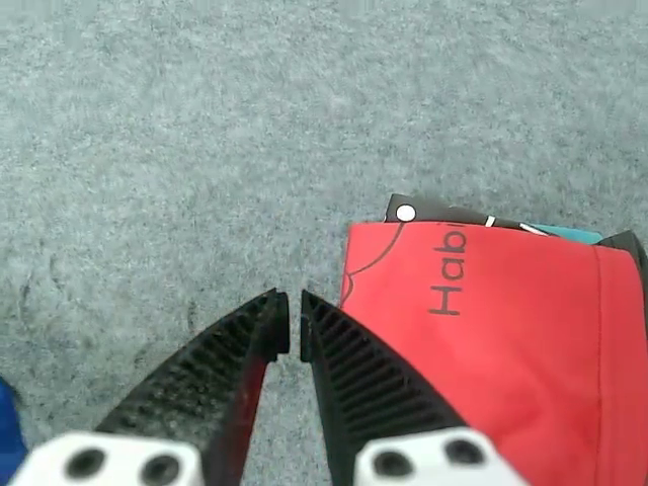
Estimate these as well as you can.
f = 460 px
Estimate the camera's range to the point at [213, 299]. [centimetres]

34

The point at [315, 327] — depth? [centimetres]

12

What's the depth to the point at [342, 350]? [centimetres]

11

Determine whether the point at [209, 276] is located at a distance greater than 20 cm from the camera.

Yes.

